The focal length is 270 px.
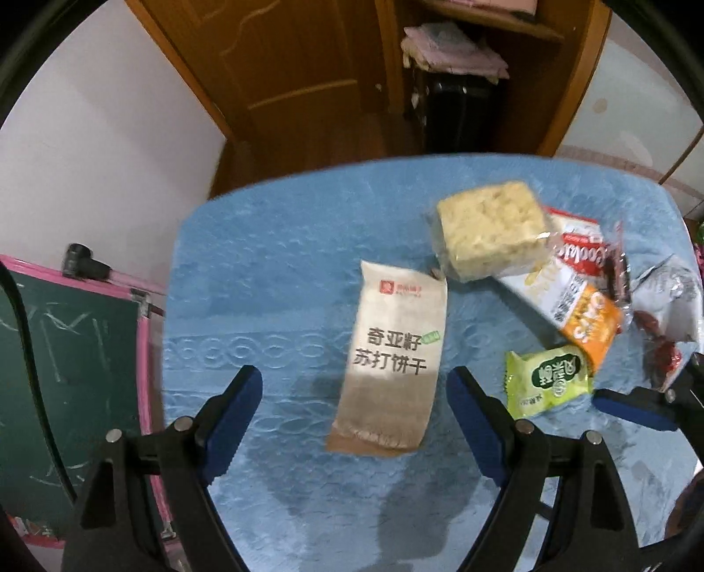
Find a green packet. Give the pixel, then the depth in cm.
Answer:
[548, 381], 13.8 cm

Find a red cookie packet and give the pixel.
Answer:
(585, 251)

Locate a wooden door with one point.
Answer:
(286,66)

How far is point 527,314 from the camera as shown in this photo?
0.541 feet

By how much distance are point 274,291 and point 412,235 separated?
0.370 feet

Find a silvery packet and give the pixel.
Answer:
(673, 299)

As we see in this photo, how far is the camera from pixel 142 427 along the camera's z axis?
344mm

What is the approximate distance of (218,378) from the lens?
19.5 cm

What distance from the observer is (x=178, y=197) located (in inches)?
33.61

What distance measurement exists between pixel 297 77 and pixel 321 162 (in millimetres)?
436

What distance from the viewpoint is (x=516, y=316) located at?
0.166m

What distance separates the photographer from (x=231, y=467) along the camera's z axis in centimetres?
17.5

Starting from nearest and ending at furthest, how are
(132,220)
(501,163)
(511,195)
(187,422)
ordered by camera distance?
1. (187,422)
2. (511,195)
3. (501,163)
4. (132,220)

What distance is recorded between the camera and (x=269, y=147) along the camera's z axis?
1.159m

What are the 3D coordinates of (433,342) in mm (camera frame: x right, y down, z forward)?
(52, 27, 163)

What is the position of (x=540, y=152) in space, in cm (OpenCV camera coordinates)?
(54.6, -41.9, 55.1)

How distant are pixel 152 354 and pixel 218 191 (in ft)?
3.131

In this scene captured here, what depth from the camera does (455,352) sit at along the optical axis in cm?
16.9

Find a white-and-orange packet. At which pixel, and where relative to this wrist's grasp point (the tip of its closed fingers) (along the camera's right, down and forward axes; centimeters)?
(577,308), offset (14.7, -2.8, -0.1)

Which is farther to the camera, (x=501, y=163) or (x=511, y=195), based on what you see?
(x=501, y=163)

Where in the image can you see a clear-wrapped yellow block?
[493, 229]

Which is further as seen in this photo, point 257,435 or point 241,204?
point 241,204
